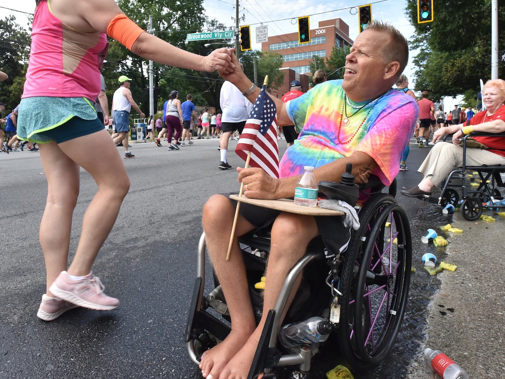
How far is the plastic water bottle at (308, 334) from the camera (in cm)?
147.8
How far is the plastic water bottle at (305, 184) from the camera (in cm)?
163.5
